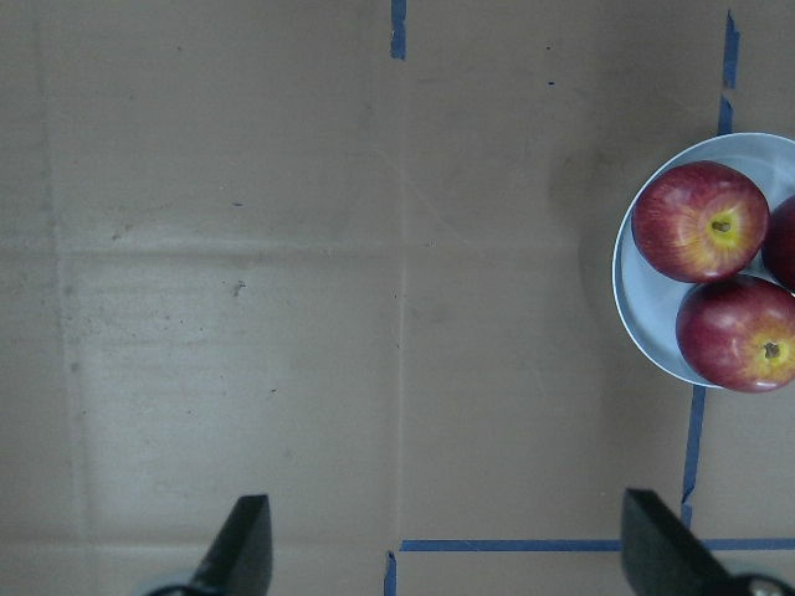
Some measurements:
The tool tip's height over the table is 11 inches.
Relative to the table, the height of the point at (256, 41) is 0 inches.
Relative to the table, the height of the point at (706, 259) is 3 inches.
